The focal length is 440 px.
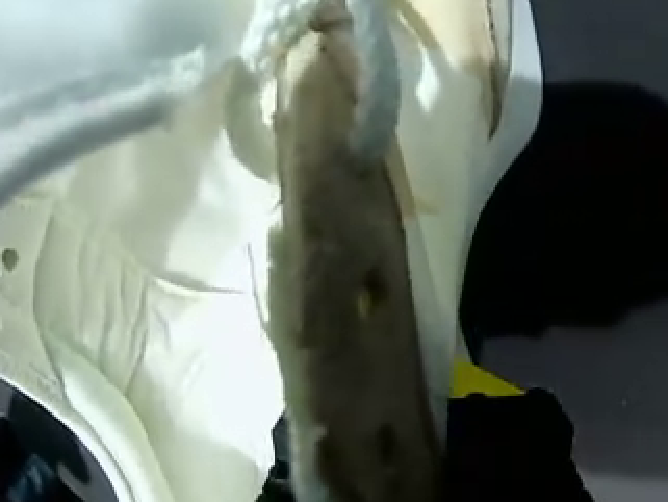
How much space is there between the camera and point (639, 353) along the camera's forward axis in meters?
0.11

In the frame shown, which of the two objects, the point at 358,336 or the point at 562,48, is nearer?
the point at 358,336

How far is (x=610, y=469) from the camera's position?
0.415 feet

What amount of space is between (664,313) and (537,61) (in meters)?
0.09

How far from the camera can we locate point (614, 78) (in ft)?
0.33

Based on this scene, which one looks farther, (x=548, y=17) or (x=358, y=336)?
(x=548, y=17)

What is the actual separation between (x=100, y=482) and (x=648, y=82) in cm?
48.2

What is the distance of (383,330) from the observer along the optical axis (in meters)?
0.07

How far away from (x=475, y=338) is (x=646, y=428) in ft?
0.24

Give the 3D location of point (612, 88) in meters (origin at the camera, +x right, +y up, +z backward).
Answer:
(0.079, 0.046, -0.102)

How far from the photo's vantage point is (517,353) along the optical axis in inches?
5.27

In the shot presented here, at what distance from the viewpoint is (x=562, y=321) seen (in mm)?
125

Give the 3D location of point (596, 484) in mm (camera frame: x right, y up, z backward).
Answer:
(93, -94, -130)

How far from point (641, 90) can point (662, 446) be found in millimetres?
125

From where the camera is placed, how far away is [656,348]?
11.1 centimetres

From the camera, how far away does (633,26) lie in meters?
0.09
